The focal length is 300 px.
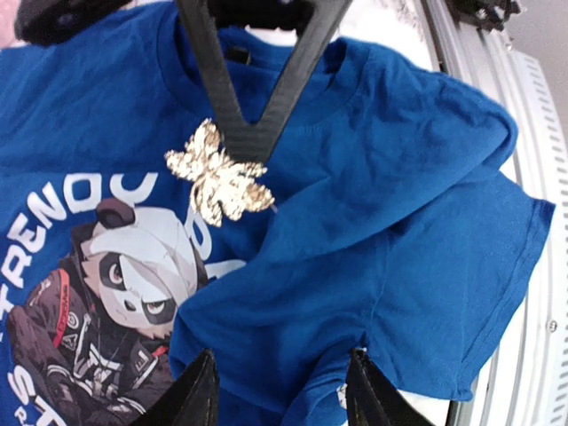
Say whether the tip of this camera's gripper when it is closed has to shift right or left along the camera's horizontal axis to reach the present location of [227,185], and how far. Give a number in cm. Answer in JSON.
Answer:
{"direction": "left", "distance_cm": 2.1}

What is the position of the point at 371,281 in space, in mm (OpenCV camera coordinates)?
(45, 37, 146)

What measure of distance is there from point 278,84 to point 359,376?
0.095 metres

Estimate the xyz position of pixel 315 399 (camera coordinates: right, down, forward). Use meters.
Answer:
(0.015, 0.087, 0.119)

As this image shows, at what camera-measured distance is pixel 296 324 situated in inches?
5.64

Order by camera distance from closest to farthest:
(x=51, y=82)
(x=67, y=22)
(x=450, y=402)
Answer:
(x=67, y=22) < (x=450, y=402) < (x=51, y=82)

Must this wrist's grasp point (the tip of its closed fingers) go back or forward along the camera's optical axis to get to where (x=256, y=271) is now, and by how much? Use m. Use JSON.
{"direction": "forward", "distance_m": 0.047}

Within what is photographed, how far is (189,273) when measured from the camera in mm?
162

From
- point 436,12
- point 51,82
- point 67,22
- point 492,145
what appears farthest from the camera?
point 436,12

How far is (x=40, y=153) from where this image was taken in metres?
0.180

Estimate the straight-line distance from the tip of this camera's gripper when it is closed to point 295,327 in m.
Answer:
0.051

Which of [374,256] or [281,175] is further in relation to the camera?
[281,175]

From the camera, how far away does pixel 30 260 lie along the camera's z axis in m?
0.161

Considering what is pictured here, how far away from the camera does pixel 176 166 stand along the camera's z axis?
0.377ft

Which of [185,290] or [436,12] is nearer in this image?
[185,290]

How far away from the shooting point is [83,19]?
0.338 feet

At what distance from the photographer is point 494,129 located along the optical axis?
0.138 meters

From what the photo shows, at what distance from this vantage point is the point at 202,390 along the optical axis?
73mm

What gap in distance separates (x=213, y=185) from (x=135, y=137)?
106mm

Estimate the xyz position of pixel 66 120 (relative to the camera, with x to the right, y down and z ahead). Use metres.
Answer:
(-0.167, -0.068, 0.186)

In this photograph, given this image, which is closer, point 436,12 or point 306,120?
point 306,120

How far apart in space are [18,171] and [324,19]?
242mm

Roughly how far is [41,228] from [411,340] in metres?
0.244

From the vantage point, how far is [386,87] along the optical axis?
166mm

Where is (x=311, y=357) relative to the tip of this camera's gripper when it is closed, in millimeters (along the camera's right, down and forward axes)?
(15, 23, 48)

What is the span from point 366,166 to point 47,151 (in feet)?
0.750

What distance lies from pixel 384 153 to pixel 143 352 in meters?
0.182
